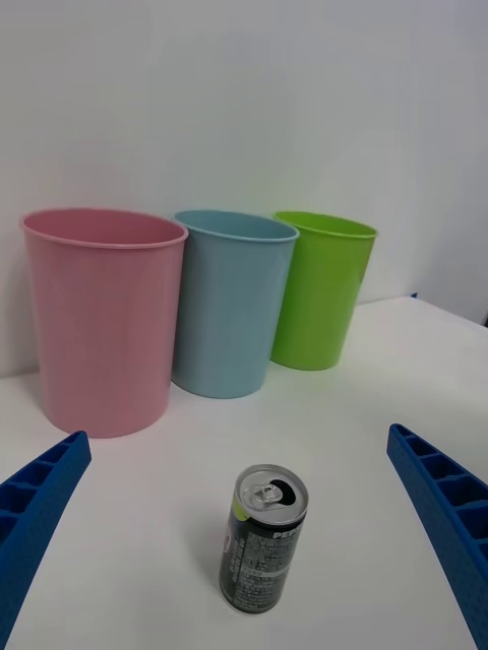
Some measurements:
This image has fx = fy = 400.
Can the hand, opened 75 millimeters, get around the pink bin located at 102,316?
no
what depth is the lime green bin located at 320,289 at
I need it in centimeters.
58.0 centimeters or so.
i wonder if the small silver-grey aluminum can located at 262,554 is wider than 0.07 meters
no
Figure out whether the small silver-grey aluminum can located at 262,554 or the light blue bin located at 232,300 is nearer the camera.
The small silver-grey aluminum can is closer.
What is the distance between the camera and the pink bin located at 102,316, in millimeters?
378 millimeters, roughly.
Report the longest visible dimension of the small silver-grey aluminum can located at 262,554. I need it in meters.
Approximately 0.112 meters.
